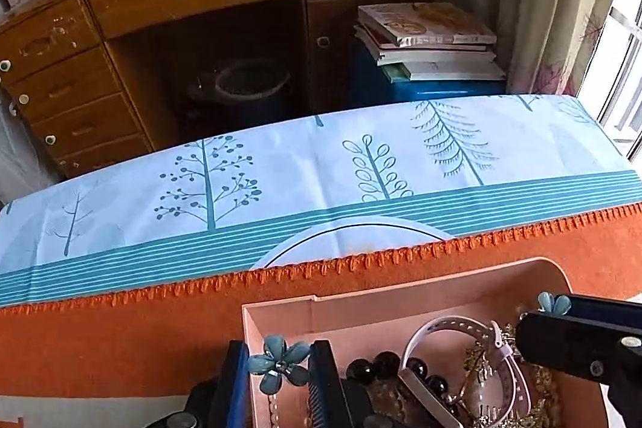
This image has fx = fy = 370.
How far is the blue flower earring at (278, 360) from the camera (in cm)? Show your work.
Real size ≈ 2.0 cm
Endpoints: (278, 335), (278, 389)
Apparent size = 389 - 335 = 54 px
Depth = focal length · real size / apparent size = 370 · 2.0 / 54 = 13.7 cm
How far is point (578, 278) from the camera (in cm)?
20.0
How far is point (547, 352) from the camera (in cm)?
9.7
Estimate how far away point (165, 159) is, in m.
0.31
